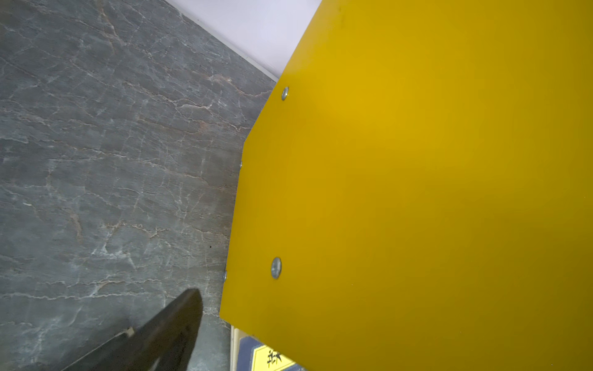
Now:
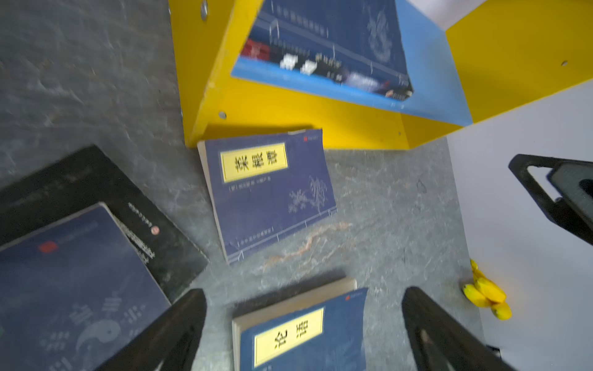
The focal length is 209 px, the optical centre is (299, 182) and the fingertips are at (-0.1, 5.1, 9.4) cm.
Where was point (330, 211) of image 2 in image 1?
out of view
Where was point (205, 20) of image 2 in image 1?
[273, 273]
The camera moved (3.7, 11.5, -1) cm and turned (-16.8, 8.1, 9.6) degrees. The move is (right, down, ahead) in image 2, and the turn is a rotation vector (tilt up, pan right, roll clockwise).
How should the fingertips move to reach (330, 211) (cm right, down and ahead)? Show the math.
Same point in image 1: out of view, so can't triangulate
Depth by eye ~ 33.5 cm
Right of the camera ~ 4.9 cm
Down from the camera ~ 4.3 cm
Offset = (right, down, depth) - fingertips = (4.9, 4.3, 33.5) - (-0.1, 5.1, 9.4) = (5.0, -0.8, 24.1) cm
Would closing now pinch that exact spot? no
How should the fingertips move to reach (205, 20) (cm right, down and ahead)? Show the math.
Same point in image 1: (273, 273)
Lens distortion: small, but non-square pixels can throw off triangulation
Depth by eye ~ 13.8 cm
Right of the camera ~ -6.3 cm
Down from the camera ~ -10.0 cm
Offset = (right, down, depth) - fingertips = (-6.3, -10.0, 13.8) - (-0.1, 5.1, 9.4) = (-6.2, -15.1, 4.4) cm
Would closing now pinch that exact spot? no
